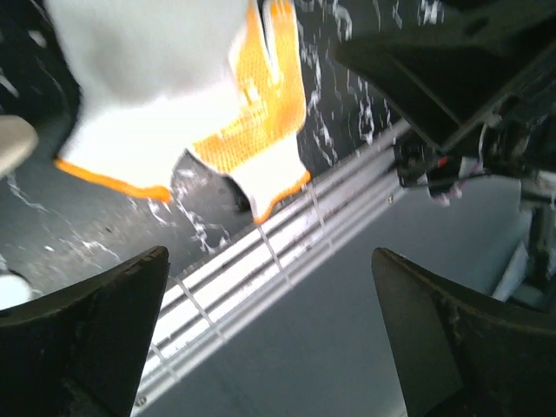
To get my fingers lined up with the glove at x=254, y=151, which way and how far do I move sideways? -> It comes to 1.5 cm to the left.
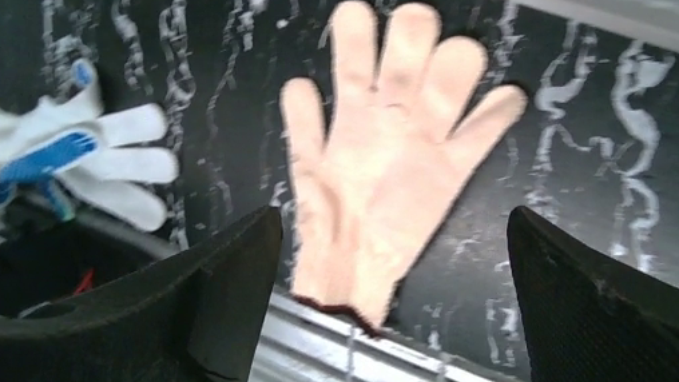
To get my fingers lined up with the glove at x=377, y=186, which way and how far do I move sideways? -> It comes to 1.4 cm to the left.
